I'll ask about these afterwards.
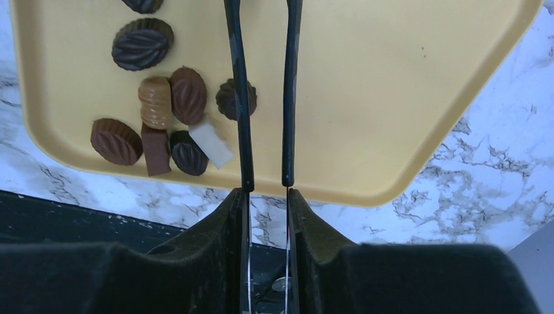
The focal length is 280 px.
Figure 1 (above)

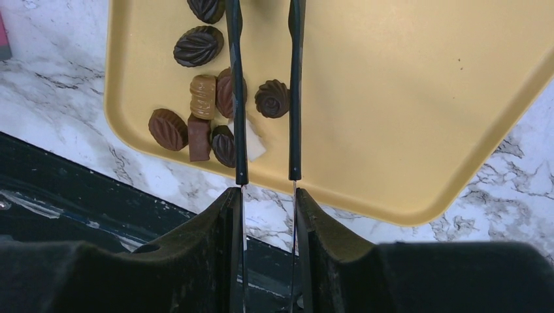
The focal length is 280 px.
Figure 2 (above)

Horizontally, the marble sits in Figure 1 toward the right.
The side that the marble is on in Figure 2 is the right.
